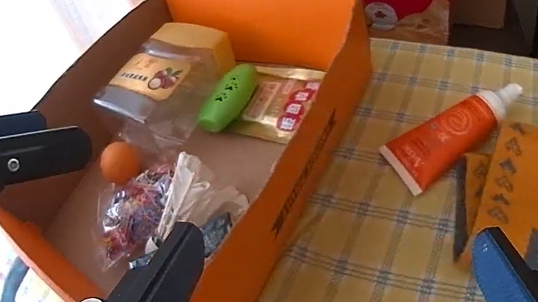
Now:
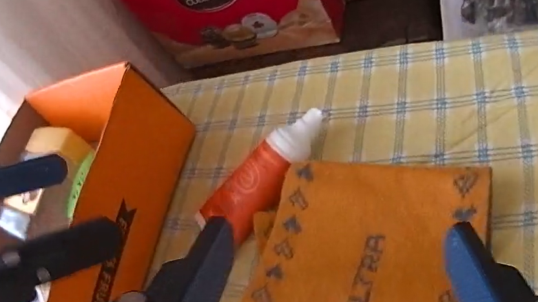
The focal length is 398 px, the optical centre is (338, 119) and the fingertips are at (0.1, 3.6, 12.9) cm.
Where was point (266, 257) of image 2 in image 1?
[489, 186]
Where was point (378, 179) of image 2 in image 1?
out of view
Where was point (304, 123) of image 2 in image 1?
[506, 93]
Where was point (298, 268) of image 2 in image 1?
[518, 198]
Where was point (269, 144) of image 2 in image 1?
[482, 99]
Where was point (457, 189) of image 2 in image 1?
out of view
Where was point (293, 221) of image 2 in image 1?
[508, 163]
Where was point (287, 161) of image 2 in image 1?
[495, 117]
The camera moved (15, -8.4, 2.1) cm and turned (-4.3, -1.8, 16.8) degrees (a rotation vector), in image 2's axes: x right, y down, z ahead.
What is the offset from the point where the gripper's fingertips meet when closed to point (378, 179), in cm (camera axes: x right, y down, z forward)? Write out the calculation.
In image 1: out of view, so can't triangulate
Depth by eye ~ 22.1 cm
Right of the camera = (x - centre x) * depth / focal length = (378 - 338) * 22.1 / 398 = 2.2 cm
Down from the camera = (y - centre y) * depth / focal length = (179 - 119) * 22.1 / 398 = 3.3 cm
From the fingertips = (right, down, depth) - fingertips = (2.2, 3.3, 22.1) - (0.1, 3.6, 12.9) = (2.1, -0.3, 9.2) cm
Between the fingers? no
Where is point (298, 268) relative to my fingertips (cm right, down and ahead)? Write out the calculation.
In image 1: (518, 198)
Lens distortion: too large to triangulate
Depth by eye ~ 20.5 cm
Right of the camera ~ -2.2 cm
Down from the camera ~ 8.1 cm
From the fingertips = (right, down, depth) - fingertips = (-2.2, 8.1, 20.5) - (0.1, 3.6, 12.9) = (-2.3, 4.5, 7.6) cm
Between the fingers? no
